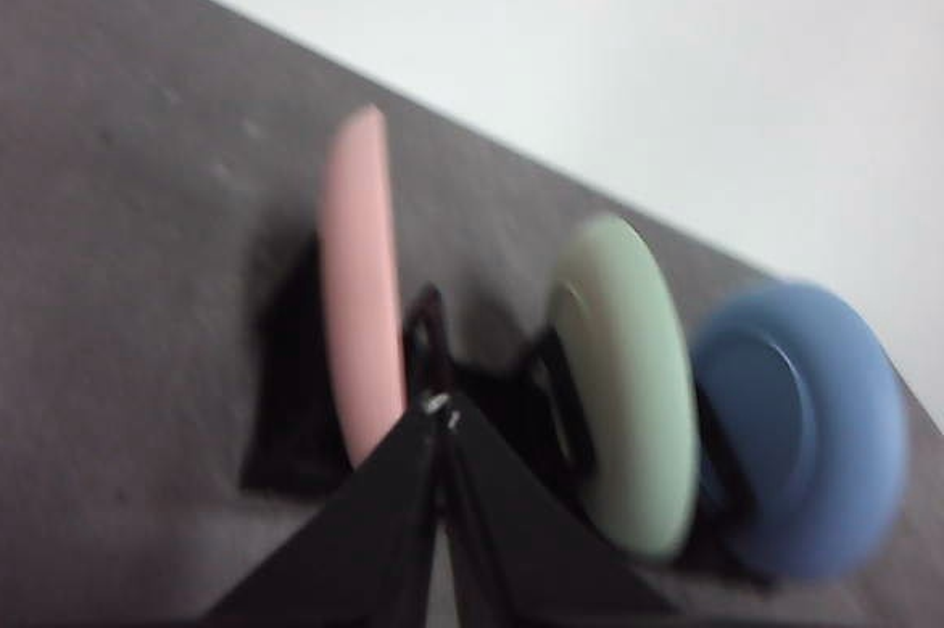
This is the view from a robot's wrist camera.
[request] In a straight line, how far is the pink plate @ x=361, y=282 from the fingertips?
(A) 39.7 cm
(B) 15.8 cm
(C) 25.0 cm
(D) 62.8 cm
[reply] B
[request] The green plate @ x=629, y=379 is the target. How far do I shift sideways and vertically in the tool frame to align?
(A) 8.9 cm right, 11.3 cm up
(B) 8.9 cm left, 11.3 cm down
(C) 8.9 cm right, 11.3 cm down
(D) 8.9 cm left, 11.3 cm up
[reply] C
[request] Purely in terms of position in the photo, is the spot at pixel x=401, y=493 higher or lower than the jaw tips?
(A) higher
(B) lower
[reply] B
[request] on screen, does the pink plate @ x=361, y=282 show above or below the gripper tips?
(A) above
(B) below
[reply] A
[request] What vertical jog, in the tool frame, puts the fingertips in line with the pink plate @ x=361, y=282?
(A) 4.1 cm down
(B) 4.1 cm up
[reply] A
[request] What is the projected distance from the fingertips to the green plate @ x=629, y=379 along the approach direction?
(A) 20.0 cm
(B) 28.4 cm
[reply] A
